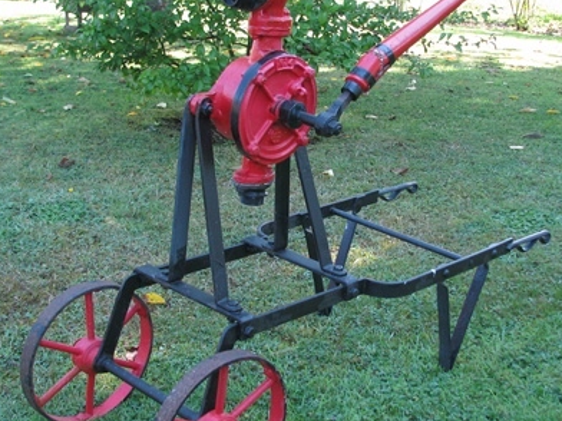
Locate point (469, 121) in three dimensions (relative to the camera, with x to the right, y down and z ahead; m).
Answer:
(1.49, -0.71, 6.39)

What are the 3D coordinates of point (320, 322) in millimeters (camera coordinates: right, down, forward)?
(162, 458, 3342)

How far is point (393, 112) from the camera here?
6786mm

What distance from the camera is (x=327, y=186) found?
15.8 ft

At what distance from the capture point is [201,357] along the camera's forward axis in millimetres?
3081

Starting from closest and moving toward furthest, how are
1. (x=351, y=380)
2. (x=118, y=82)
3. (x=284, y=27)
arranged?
(x=284, y=27) → (x=351, y=380) → (x=118, y=82)

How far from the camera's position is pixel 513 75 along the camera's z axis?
8574mm

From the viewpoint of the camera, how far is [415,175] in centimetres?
506

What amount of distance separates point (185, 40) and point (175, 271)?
3.05m

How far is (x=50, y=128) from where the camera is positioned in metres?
6.07

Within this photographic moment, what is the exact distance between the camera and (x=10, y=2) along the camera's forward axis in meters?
15.1

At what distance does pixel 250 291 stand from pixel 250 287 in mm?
43

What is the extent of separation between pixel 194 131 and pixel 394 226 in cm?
207

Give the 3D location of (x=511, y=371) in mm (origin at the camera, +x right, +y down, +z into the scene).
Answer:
(845, 593, 2973)

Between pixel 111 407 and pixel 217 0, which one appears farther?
pixel 217 0

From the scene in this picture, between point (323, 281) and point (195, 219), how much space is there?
116 cm

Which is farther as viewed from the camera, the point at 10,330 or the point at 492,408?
the point at 10,330

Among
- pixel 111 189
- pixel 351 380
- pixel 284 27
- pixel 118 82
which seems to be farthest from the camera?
pixel 118 82

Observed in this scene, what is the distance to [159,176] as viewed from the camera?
16.3 ft

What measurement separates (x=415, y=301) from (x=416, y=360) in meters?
0.51

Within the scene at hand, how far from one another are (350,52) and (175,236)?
113 inches

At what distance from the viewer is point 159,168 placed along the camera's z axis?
5135 mm

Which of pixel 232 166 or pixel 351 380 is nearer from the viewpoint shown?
pixel 351 380
